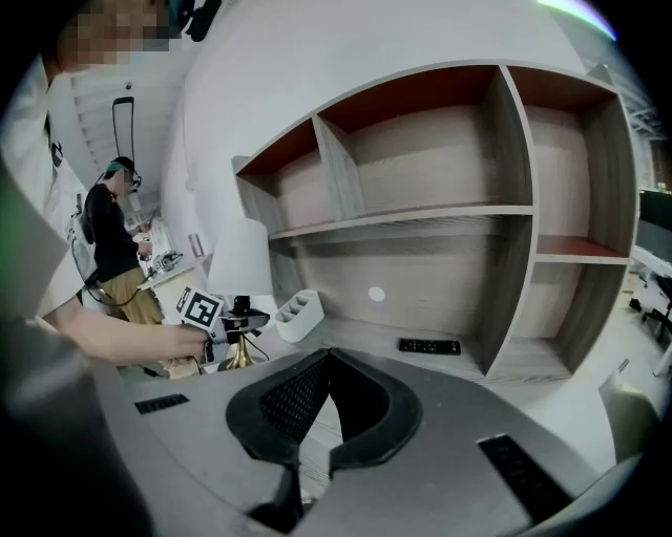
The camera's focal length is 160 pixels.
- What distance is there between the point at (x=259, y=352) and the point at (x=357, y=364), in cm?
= 51.9
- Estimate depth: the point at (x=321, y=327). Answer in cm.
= 53.8
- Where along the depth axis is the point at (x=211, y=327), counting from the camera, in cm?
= 24.7
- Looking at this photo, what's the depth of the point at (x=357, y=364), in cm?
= 8.3
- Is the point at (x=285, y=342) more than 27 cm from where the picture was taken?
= Yes.
